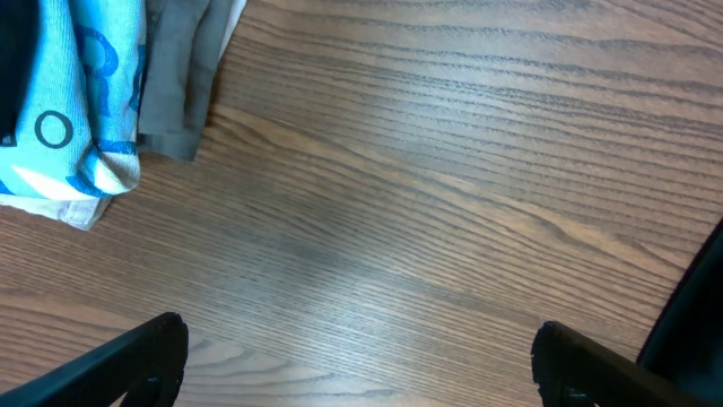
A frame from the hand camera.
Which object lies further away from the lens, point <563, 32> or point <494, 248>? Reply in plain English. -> Comparing point <563, 32> with point <494, 248>, the object at greater depth is point <494, 248>.
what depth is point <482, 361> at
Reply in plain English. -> In this image, the depth of point <482, 361> is roughly 26.9 centimeters.
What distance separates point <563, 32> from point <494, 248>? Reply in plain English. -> A string stretched from point <563, 32> to point <494, 248> would measure 13.5 centimeters.
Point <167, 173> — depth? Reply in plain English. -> The distance between the camera and point <167, 173> comes out to 22.9 centimeters.
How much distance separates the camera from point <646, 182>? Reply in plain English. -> The camera sees point <646, 182> at a depth of 23.3 centimeters.
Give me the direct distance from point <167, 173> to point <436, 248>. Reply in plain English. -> Measured in 3D, the distance from point <167, 173> to point <436, 248> is 17.8 centimeters.
